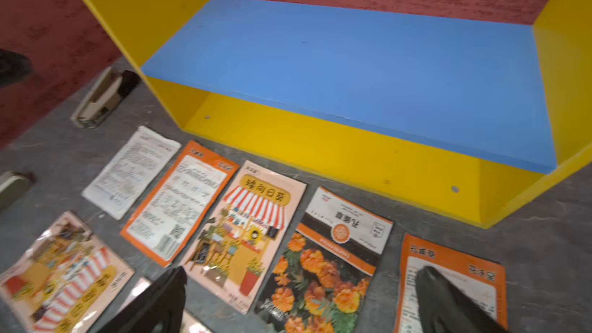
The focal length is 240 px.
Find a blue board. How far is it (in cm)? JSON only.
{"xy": [424, 79], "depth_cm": 27.2}
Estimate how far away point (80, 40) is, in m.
0.620
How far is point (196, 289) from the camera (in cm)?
31.6
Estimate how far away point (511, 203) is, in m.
0.259
